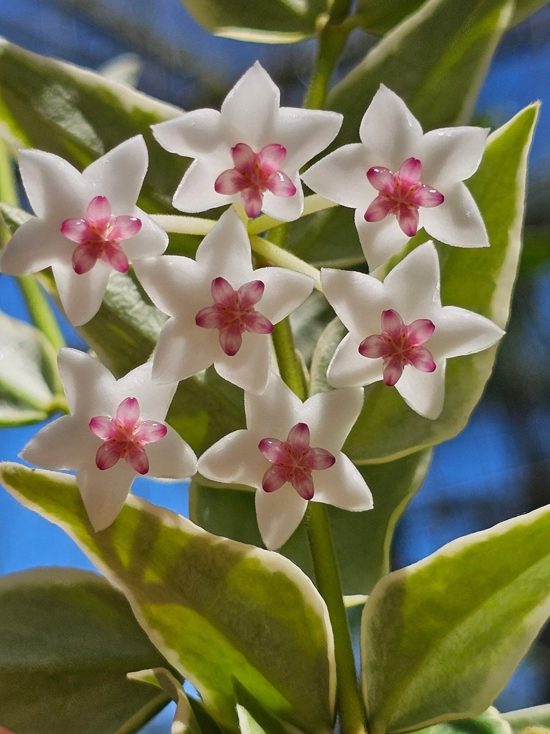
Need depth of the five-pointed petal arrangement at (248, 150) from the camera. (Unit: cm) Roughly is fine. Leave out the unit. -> 9
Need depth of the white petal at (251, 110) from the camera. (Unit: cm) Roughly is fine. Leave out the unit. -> 9
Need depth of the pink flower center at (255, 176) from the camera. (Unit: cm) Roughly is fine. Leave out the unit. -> 9
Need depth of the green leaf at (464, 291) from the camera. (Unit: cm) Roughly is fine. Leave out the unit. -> 11
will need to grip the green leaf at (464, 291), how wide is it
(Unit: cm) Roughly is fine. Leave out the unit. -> 1
